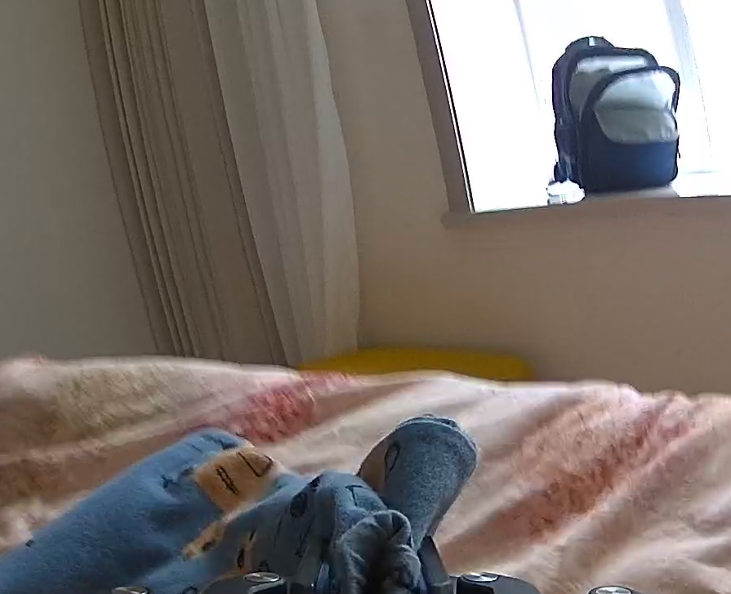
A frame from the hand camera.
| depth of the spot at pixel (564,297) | 157 cm |
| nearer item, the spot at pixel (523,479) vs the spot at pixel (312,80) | the spot at pixel (523,479) |
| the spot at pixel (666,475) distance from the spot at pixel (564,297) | 133 cm |
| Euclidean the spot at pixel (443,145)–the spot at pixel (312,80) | 42 cm |
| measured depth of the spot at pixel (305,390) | 49 cm |
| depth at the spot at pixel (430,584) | 9 cm |
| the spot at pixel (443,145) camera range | 167 cm |
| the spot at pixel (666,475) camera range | 29 cm |
